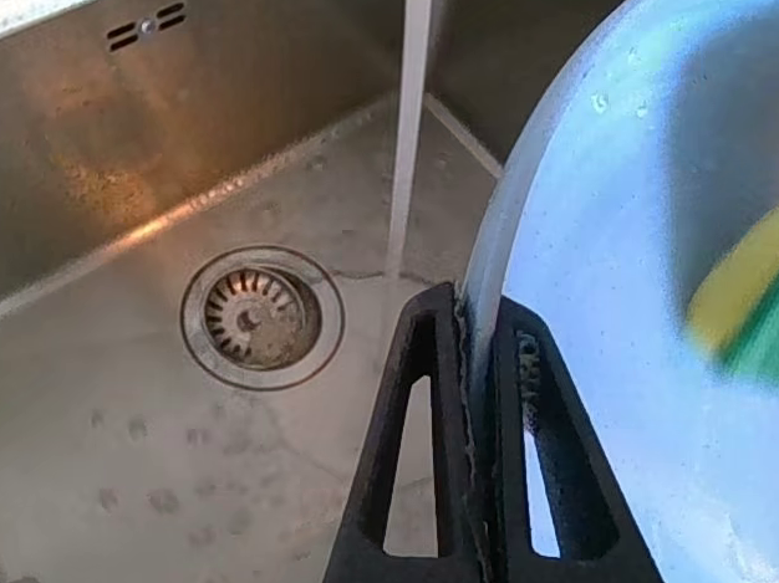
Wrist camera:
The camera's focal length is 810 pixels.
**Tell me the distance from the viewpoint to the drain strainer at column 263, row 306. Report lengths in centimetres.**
61.4 centimetres

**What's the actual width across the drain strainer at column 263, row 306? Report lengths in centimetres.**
11.9 centimetres

